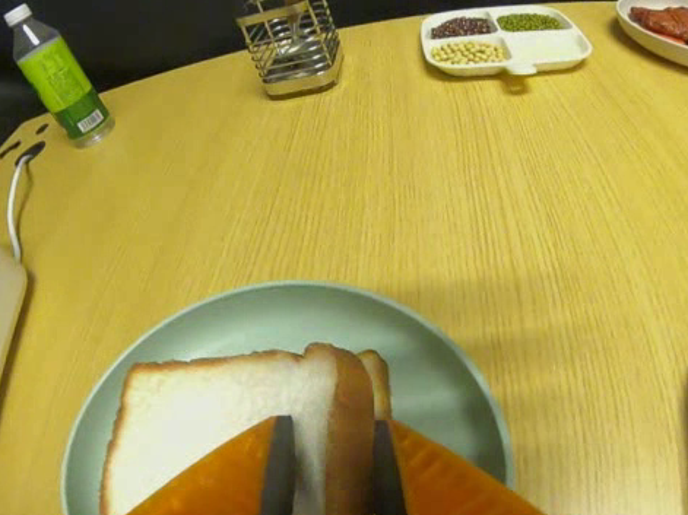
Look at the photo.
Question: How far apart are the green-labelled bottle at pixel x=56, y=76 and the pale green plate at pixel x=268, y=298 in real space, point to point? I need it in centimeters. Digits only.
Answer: 43.3

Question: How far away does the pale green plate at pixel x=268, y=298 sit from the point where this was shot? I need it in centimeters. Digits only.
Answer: 22.6

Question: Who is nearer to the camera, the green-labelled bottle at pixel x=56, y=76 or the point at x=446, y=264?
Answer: point at x=446, y=264

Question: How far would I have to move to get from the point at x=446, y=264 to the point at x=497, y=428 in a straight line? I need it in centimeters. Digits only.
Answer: 11.1

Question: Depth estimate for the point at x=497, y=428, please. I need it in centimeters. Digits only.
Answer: 16.1

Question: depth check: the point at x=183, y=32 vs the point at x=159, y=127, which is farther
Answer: point at x=183, y=32

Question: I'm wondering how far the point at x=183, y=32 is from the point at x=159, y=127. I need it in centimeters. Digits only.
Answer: 24.5

